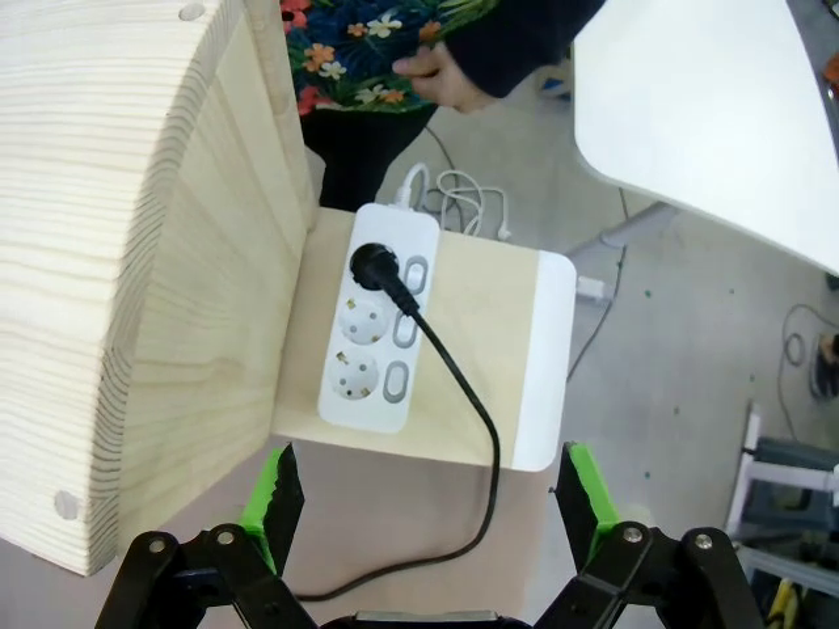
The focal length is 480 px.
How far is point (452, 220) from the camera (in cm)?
137.0
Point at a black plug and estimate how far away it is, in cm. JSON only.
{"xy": [374, 265], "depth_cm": 35.0}
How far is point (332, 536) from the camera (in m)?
0.420
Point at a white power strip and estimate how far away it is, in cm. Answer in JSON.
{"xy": [374, 341], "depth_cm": 36.0}
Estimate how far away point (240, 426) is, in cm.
27.7
